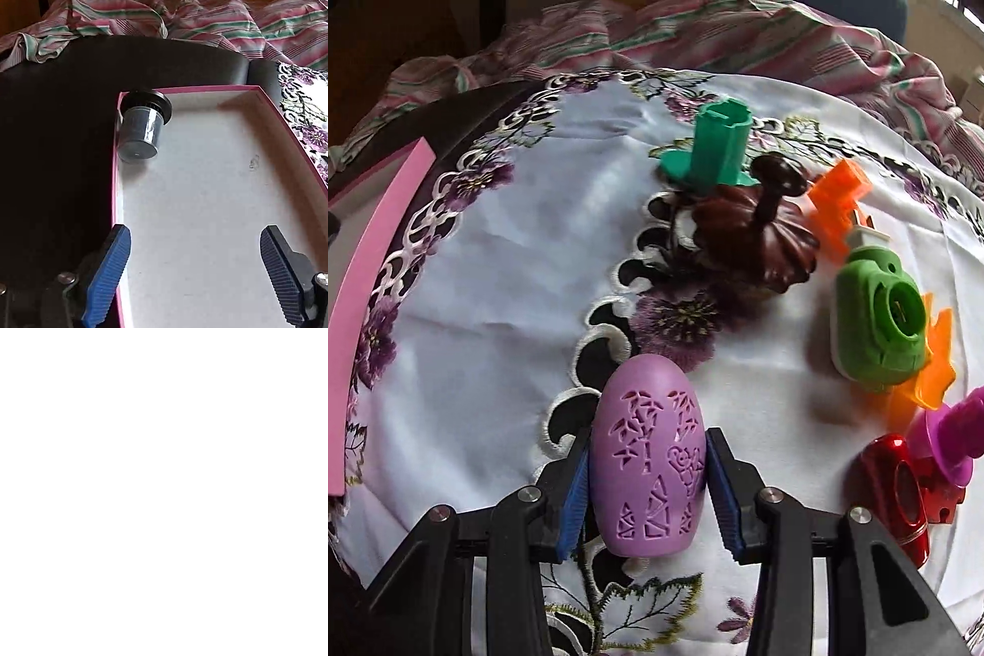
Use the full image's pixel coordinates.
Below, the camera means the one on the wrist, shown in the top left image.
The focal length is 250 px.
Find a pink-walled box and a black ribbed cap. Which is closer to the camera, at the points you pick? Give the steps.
Pink-walled box: at (311, 173), depth ~ 23.2 cm
Black ribbed cap: at (159, 103), depth ~ 26.1 cm
Comparison: 23.2 < 26.1
Closer to the camera: pink-walled box
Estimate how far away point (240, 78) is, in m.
0.419
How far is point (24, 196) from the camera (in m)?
0.225
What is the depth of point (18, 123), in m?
0.303
